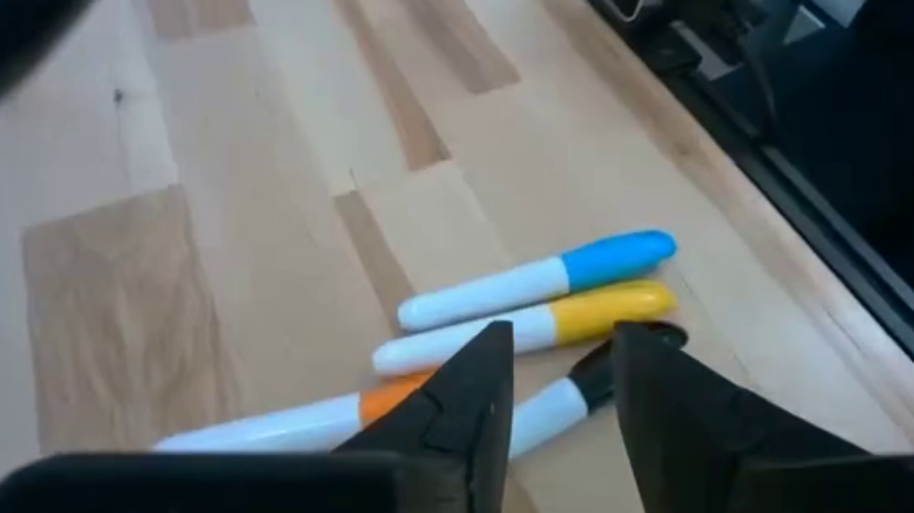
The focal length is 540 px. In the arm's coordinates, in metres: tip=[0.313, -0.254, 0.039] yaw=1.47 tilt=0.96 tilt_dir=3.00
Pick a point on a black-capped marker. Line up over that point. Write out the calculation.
Black-capped marker: pixel (589, 385)
Spot straight below the gripper: (548, 412)
Offset right in the image ≈ 0.011 m
Offset up in the image ≈ 0.007 m
Image right, in the arm's axes = (cos(yaw), sin(yaw)) = (cos(1.47), sin(1.47)) = (0.101, 0.995)
Image up, in the arm's axes = (-sin(yaw), cos(yaw)) = (-0.995, 0.101)
Move = offset right * image right + offset up * image up = 0.011 * (0.101, 0.995) + 0.007 * (-0.995, 0.101) = (-0.006, 0.012) m
New position = tip + move = (0.313, -0.254) + (-0.006, 0.012) = (0.307, -0.242) m
Distance to move = sqrt((-0.006)^2 + 0.012^2) = 0.013 m
Lined up before moving (within 0.02 m)? 0.013 < 0.02, so yes
